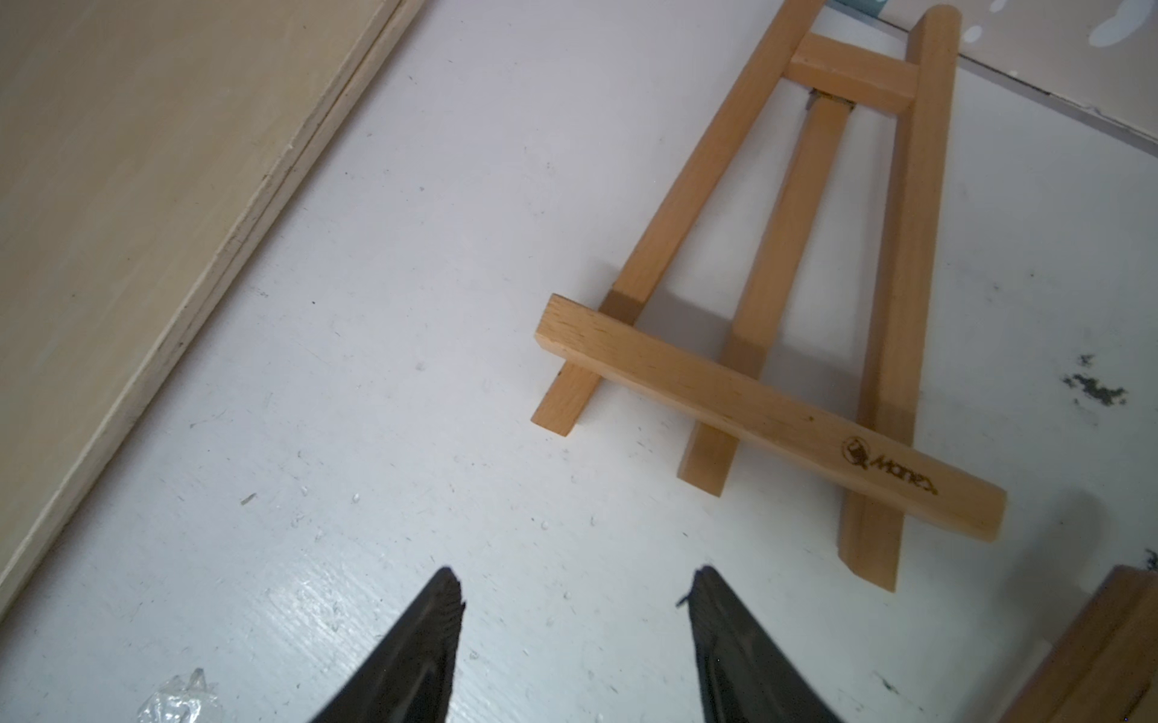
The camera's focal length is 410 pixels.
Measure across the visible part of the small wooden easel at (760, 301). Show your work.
Actual size: about 18.5 cm
Endpoints: (540, 322), (930, 286)
Size in pixels = sqrt((930 - 540)^2 + (322 - 286)^2) = 392 px
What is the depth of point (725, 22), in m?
0.26
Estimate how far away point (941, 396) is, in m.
0.21
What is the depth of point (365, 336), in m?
0.22
